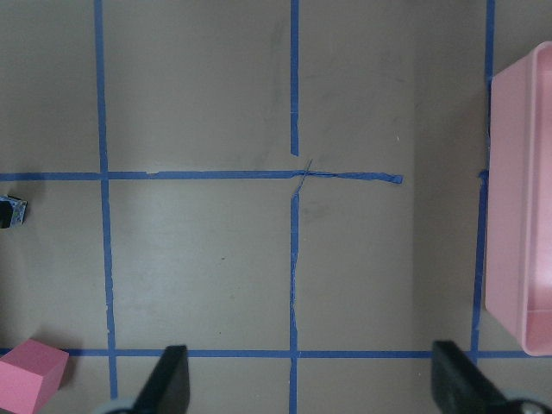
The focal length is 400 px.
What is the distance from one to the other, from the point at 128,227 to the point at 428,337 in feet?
1.353

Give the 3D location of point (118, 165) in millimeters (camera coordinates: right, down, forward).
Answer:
(-200, -55, 507)

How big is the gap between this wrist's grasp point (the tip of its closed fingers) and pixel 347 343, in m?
0.390

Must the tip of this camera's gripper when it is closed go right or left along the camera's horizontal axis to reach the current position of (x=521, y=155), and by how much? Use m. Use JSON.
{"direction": "right", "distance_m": 0.241}

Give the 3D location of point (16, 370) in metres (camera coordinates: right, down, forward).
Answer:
(-0.310, 0.193, 0.474)

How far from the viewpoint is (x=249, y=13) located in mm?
482

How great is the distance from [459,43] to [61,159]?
0.512 m

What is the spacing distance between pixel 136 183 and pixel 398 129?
0.335 metres

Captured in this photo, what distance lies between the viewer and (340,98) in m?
0.490

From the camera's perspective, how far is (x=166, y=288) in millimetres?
522

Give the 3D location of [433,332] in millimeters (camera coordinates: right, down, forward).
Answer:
(203, 161, 518)

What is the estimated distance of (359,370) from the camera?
0.526 m

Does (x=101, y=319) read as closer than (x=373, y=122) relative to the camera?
No

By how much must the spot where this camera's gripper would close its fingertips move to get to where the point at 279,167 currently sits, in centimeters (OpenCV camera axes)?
(-0.9, -10.9, 34.1)

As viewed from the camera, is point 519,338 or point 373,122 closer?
point 519,338

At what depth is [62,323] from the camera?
1.742 feet

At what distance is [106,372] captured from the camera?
1.756 ft

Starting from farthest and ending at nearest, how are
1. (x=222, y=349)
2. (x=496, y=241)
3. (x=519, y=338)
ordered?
(x=222, y=349) → (x=496, y=241) → (x=519, y=338)

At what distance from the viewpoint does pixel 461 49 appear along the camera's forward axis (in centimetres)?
48.0

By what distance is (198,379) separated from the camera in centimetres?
53.3

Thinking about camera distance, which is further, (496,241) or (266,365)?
(266,365)

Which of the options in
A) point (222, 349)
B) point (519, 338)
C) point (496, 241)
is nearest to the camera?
point (519, 338)

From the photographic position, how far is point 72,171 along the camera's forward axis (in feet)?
1.671

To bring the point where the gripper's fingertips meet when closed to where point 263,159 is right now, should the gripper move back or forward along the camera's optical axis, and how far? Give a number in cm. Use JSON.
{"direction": "forward", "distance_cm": 34.1}

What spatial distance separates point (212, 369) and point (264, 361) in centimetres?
7.0

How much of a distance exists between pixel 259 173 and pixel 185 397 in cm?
37.7

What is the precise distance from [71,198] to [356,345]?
415mm
